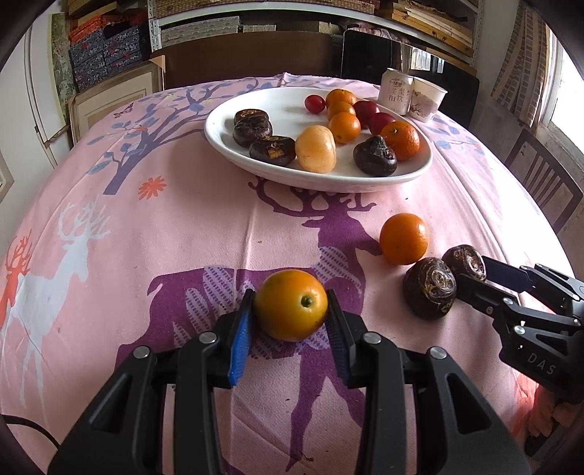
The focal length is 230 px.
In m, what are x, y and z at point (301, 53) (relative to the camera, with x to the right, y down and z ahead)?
(0.058, -0.878, 0.787)

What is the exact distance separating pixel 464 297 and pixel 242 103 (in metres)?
0.323

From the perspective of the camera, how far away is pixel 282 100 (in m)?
0.287

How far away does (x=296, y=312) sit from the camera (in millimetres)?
92

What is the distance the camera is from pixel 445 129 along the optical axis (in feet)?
1.066

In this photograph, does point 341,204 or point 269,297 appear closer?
point 269,297

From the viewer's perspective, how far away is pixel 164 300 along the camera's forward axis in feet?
0.402

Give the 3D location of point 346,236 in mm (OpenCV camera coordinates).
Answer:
(42, -3, 159)

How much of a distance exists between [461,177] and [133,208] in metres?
0.383

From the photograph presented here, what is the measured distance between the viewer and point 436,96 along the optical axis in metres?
0.287

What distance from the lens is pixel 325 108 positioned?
0.954ft

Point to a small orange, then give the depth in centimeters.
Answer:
(291, 310), 9.2 centimeters

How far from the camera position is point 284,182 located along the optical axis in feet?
0.530

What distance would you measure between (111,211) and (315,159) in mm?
194

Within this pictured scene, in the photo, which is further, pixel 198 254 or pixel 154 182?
pixel 154 182

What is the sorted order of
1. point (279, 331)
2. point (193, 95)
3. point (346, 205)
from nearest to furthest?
point (279, 331) < point (346, 205) < point (193, 95)

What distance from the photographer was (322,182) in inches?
5.80

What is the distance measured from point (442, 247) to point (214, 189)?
20.2 centimetres
